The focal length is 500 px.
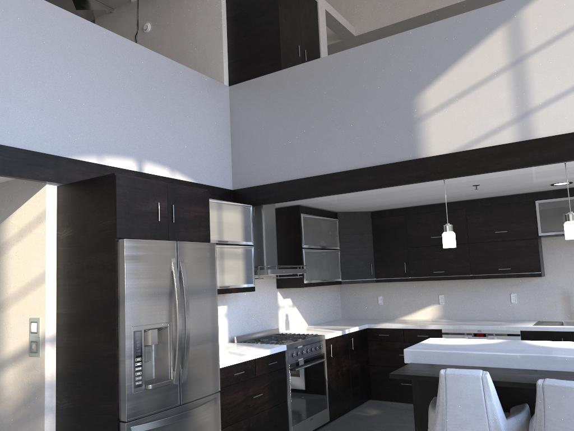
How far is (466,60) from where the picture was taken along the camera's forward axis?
153 inches

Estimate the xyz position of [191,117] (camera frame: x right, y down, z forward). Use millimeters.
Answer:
(-897, -990, 4664)

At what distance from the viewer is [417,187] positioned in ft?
15.5

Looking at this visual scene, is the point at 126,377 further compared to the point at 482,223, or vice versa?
the point at 482,223

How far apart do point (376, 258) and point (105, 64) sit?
3902 mm

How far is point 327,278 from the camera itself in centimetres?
588

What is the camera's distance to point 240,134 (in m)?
5.07

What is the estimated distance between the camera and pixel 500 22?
3775mm

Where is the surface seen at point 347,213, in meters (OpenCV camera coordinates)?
(0.77, -0.12, 6.32)

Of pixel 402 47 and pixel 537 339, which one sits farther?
pixel 537 339

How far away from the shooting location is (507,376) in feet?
9.25

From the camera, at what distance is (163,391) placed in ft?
10.4

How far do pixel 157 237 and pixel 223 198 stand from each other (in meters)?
1.61

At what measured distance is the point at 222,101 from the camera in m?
5.09

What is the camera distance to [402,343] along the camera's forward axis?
5708mm

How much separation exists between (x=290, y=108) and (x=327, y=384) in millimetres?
2765

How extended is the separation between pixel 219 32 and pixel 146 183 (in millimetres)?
2648

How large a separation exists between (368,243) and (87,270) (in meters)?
3.90

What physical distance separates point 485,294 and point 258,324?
2.74 metres

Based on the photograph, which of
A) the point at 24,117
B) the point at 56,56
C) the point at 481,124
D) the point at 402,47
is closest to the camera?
the point at 24,117

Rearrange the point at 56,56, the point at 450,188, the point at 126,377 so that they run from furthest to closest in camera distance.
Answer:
the point at 450,188 > the point at 56,56 > the point at 126,377

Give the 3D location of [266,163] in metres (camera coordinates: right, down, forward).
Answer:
(-0.20, -0.59, 4.87)

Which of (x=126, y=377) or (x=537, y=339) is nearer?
(x=126, y=377)
